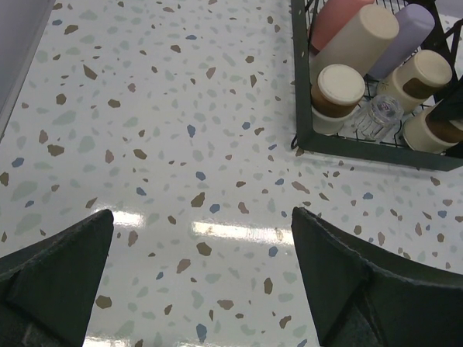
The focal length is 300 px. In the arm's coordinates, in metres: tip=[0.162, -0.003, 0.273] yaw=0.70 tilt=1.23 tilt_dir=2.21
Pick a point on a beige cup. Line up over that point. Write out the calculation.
Beige cup: pixel (357, 47)
Going straight down, the gripper lands at: (176, 258)
Offset right in the image ≈ 0.230 m
Offset up in the image ≈ 0.272 m
Image right, in the arm's axes = (cos(yaw), sin(yaw)) = (cos(0.70), sin(0.70)) = (0.765, 0.644)
Image up, in the arm's axes = (-sin(yaw), cos(yaw)) = (-0.644, 0.765)
Move = offset right × image right + offset up × image up = 0.230 × (0.765, 0.644) + 0.272 × (-0.644, 0.765) = (0.001, 0.356) m
Goal = tip + move = (0.162, -0.003) + (0.001, 0.356) = (0.163, 0.353) m
Length of the move = √(0.001² + 0.356²) = 0.356 m
Lined up before moving (within 0.02 m)? 0.356 ≥ 0.02, so no
